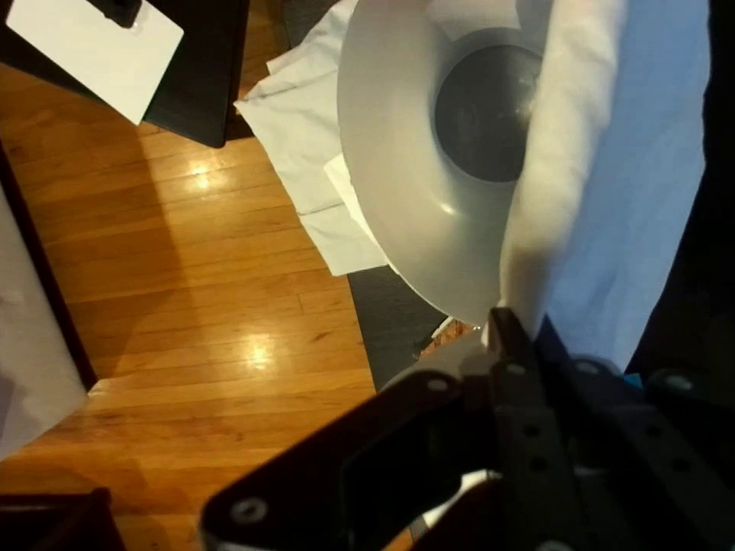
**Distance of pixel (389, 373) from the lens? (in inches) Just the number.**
32.1

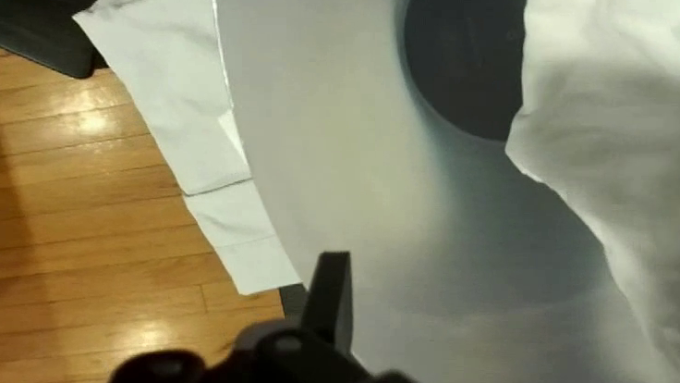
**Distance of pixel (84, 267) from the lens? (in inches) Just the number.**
58.7

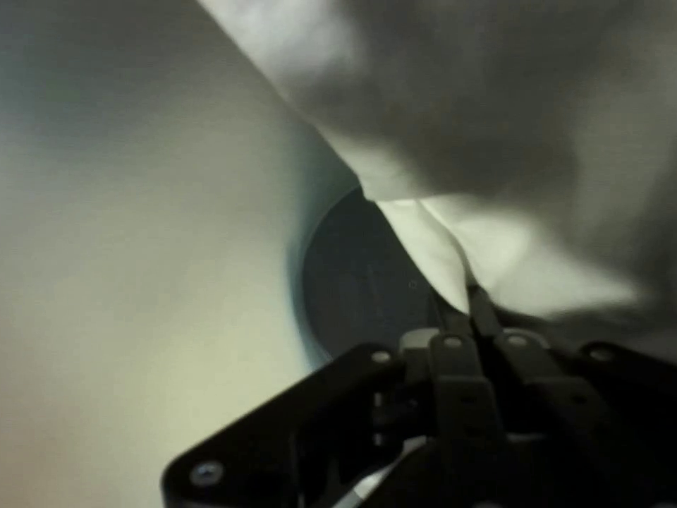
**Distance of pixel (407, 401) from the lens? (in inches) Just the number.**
4.8

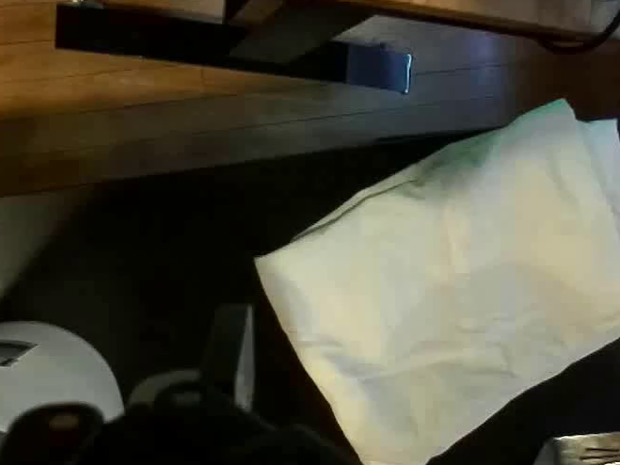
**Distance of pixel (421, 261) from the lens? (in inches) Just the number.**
25.2

